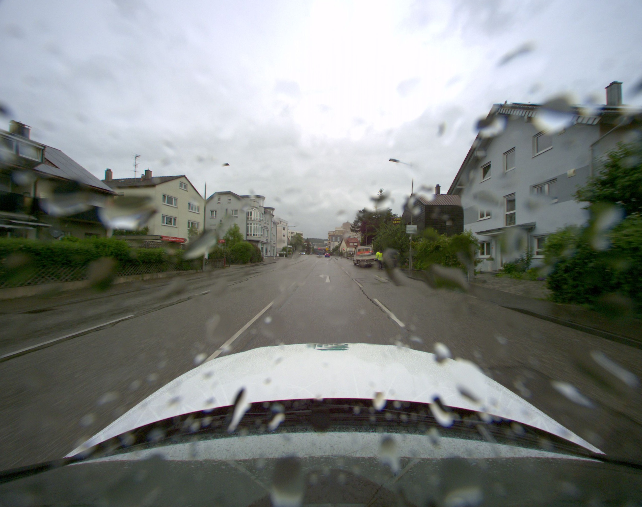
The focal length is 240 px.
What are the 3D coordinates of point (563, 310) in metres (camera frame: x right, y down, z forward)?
(5.65, 1.36, 5.70)

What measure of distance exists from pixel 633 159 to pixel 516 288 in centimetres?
524

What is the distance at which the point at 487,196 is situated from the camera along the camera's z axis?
58.0 feet

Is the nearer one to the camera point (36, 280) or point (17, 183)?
point (36, 280)

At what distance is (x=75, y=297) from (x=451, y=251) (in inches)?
676

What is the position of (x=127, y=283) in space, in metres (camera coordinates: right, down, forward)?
(-9.95, 1.54, 12.05)

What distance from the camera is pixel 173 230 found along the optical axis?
106 ft

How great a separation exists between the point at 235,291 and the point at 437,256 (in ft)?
38.5

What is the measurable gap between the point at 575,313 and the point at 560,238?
2.07 meters

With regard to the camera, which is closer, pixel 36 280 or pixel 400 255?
pixel 36 280

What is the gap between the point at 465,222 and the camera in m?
20.4

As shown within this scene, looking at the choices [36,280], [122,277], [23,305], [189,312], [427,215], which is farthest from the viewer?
[427,215]

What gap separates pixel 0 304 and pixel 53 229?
14.4 metres

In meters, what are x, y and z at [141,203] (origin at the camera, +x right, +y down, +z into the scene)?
(-22.83, -5.92, 29.83)

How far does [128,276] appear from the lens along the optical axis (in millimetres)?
12310

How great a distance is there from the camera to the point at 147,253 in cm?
1326

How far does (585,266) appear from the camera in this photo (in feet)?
18.7

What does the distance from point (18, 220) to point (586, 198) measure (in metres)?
28.8

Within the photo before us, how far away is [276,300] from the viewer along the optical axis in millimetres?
7960

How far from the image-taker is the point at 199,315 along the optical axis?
614 centimetres

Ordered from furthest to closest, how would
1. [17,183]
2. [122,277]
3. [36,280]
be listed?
[17,183] > [122,277] > [36,280]

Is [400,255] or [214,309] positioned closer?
[214,309]

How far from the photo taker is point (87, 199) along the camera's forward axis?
20.1 metres
